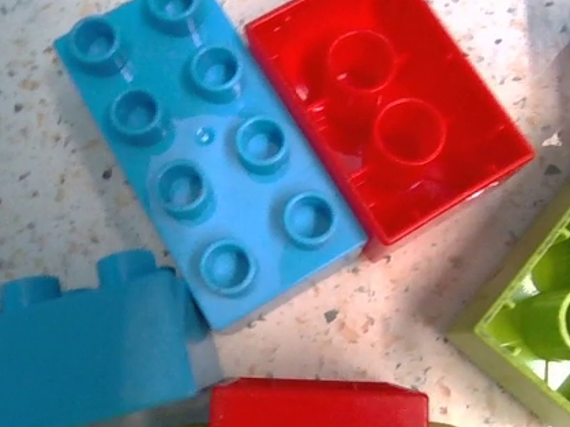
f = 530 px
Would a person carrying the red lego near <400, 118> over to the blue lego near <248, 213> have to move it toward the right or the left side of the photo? left
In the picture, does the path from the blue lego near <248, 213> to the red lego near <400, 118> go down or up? up
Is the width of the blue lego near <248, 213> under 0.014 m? no
